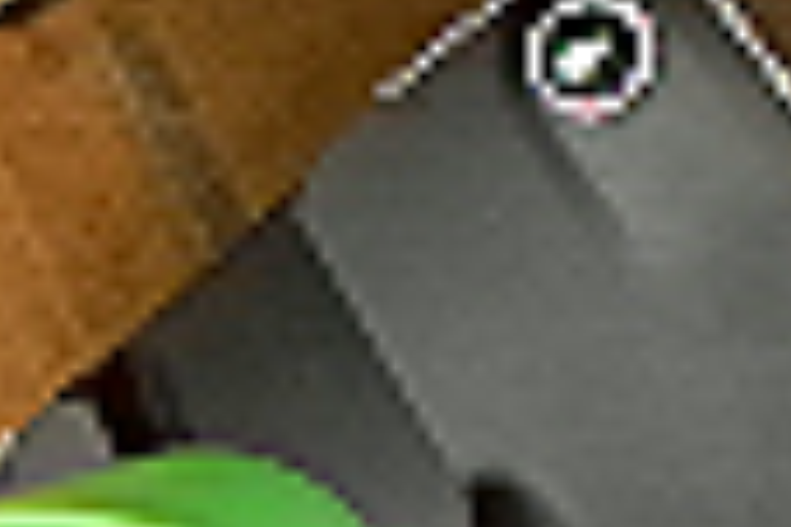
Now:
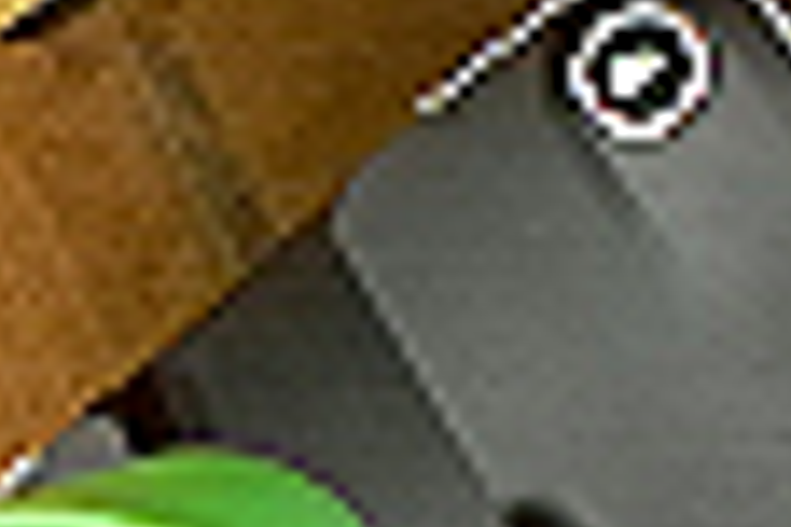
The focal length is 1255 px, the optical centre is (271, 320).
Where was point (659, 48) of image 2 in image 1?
[611, 33]
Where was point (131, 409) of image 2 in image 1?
[103, 394]
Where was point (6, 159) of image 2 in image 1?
out of view
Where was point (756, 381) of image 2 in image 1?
[702, 355]
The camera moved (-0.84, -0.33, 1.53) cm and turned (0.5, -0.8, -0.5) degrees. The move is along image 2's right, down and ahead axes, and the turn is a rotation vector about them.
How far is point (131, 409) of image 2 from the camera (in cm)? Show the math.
In image 1: (103, 394)
Lens distortion: small
Without the rotation = (103, 394) rotated by (-0.5, 0.8, 0.5) degrees = (120, 403)
Shift in x = 120 - 131 = -11 px
Pixels from centre = 120 - 271 = -151 px
Depth = (focal length * move right - pixels from centre * move ahead) / shift = (1255 * (-0.84) - (-151) * 1.53) / (-11) = (-1054.2 - (-231.03)) / (-11) = -823.17 / (-11) = 74.8 cm
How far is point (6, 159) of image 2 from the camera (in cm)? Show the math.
In image 1: out of view, so can't triangulate
Depth ~ 110.8 cm
